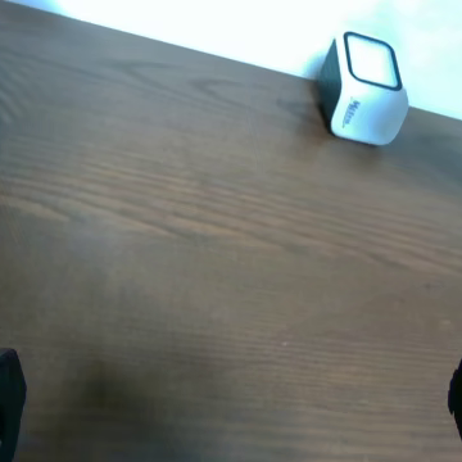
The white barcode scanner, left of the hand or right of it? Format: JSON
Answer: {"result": "right"}
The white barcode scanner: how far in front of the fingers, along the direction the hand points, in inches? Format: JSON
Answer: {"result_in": 16.0}
